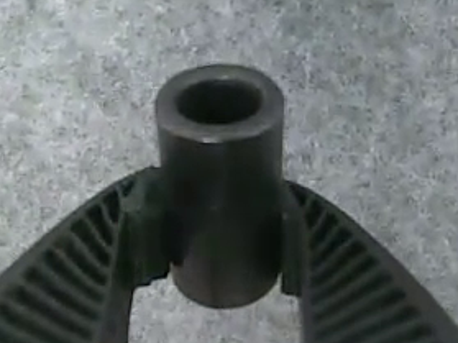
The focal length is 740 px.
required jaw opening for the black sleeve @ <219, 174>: 1.9 cm
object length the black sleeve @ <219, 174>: 4.2 cm
